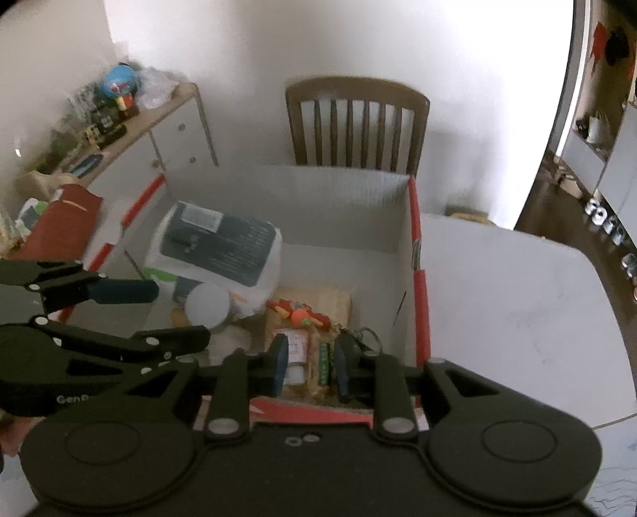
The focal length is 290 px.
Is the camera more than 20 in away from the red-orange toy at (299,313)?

nope

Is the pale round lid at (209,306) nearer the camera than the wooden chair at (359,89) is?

yep

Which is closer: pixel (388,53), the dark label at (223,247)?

the dark label at (223,247)

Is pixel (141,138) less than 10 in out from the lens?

nope

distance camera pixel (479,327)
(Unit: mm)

271 mm

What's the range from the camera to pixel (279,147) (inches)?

41.2 in

